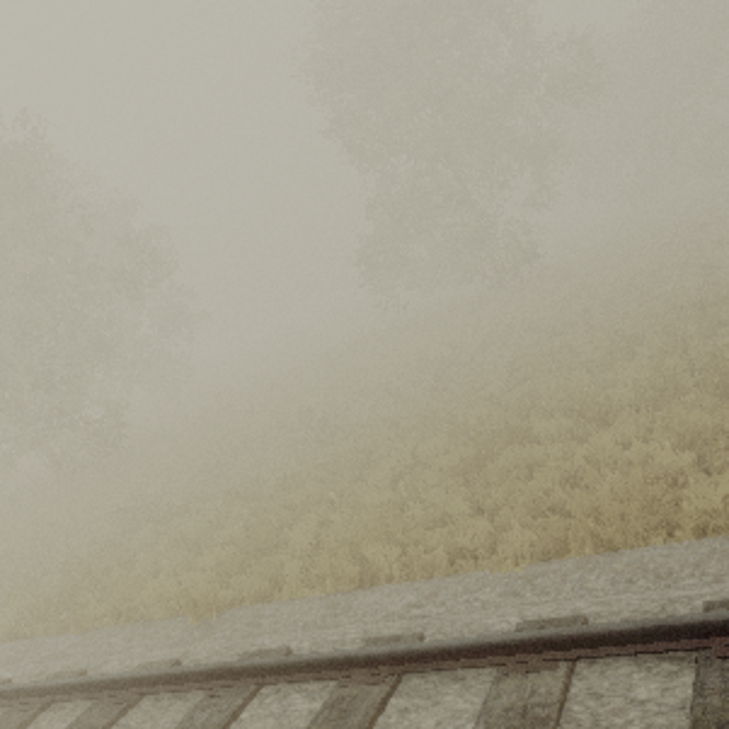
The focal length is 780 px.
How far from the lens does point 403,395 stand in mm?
19237

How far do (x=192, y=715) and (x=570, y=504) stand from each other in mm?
4288

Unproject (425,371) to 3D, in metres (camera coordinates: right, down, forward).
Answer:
(1.66, 0.20, 20.81)

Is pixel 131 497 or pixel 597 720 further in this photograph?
pixel 131 497

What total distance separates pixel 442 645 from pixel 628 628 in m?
1.39

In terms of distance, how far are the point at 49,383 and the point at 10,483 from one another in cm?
1037

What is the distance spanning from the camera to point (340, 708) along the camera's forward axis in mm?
5743

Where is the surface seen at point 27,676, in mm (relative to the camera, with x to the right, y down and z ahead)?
(-3842, 3582, 8993)

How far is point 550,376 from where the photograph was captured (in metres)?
15.6

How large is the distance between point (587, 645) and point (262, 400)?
23.4m

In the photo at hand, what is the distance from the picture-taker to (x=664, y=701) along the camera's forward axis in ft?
15.0

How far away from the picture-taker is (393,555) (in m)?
9.16

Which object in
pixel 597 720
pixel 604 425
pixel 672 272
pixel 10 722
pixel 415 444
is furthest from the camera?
pixel 672 272

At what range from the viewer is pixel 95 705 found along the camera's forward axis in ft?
24.2

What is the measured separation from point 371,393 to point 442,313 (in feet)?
37.8

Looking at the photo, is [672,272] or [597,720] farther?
[672,272]

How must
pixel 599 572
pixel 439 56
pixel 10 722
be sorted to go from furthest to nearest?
1. pixel 439 56
2. pixel 10 722
3. pixel 599 572

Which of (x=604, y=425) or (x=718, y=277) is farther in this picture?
(x=718, y=277)

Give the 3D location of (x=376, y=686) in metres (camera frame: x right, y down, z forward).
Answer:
(0.10, 2.44, 5.84)

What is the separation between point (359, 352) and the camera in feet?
97.5

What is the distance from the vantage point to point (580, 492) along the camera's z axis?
27.8 feet

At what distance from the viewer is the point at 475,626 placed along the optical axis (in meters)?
6.29

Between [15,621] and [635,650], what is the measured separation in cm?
1109
